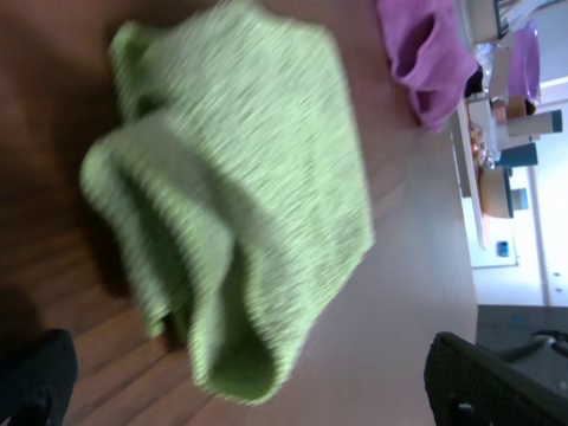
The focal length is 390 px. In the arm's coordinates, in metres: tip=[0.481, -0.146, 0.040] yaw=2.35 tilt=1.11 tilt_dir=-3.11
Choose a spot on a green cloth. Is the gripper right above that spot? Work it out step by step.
Green cloth: pixel (224, 179)
Going straight down, the gripper lands at: (125, 341)
Error right in the image ≈ -0.003 m
Error up in the image ≈ 0.045 m
Image right, in the arm's axes = (cos(yaw), sin(yaw)) = (cos(2.35), sin(2.35)) = (-0.703, 0.711)
Image up, in the arm's axes = (-sin(yaw), cos(yaw)) = (-0.711, -0.703)
Move = error right × image right + error up × image up = -0.003 × (-0.703, 0.711) + 0.045 × (-0.711, -0.703) = (-0.030, -0.034) m
Target = tip + move = (0.481, -0.146) + (-0.030, -0.034) = (0.451, -0.180) m
Length of the move = √((-0.030)² + (-0.034)²) = 0.045 m
Lined up (within 0.02 m)? 0.045 ≥ 0.02, so no
